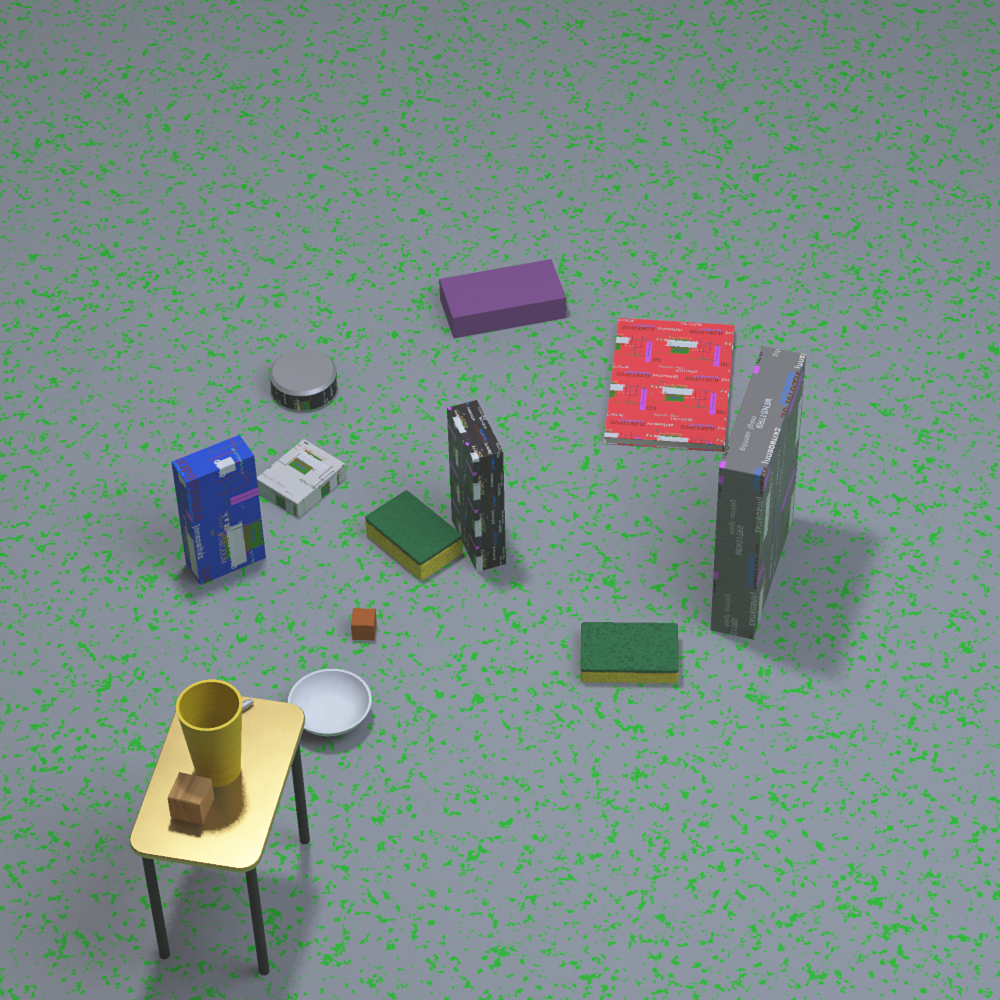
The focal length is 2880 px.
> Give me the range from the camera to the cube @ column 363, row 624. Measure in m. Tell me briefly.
Approximately 3.35 meters.
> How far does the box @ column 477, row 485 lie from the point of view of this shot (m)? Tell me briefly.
Approximately 3.33 meters.
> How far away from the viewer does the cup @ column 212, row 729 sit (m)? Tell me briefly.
Approximately 2.88 meters.
